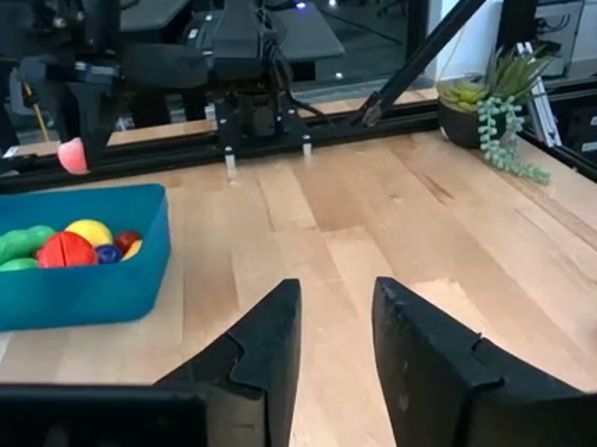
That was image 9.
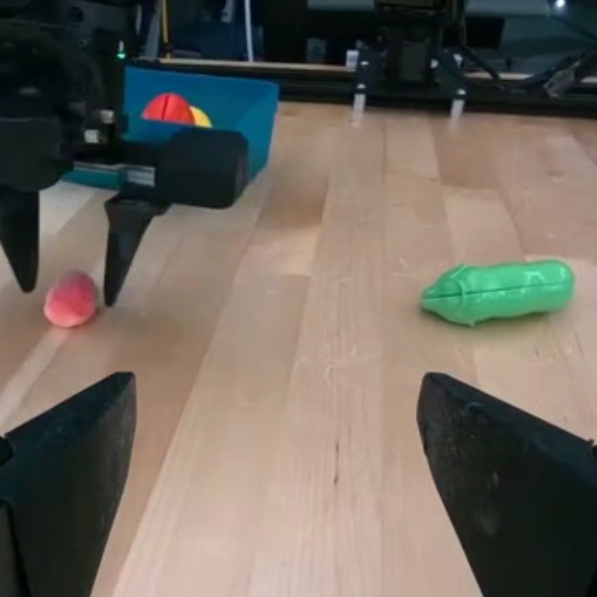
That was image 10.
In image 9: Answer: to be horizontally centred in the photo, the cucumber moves right.
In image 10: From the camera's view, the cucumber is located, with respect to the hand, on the right.
